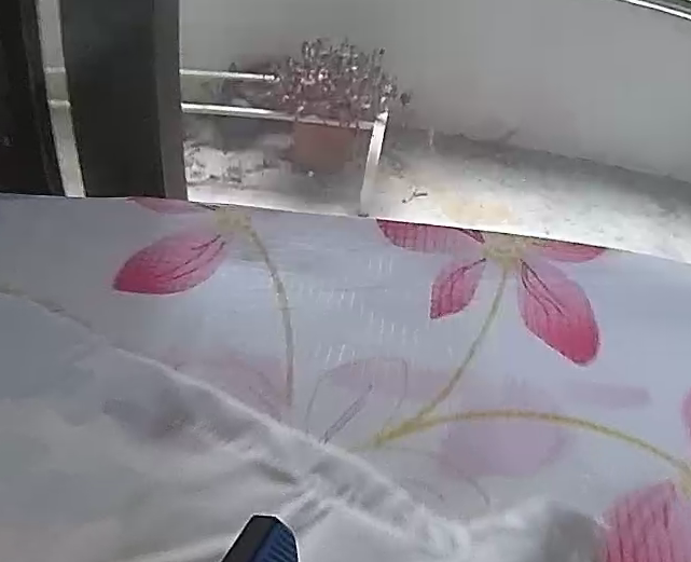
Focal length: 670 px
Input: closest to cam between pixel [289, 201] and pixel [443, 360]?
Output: pixel [443, 360]
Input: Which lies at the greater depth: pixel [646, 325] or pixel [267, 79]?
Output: pixel [267, 79]
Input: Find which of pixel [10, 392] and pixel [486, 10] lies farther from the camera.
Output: pixel [486, 10]
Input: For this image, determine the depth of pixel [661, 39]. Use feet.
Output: 4.7
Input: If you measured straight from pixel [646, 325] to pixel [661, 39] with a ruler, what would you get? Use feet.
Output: 4.9
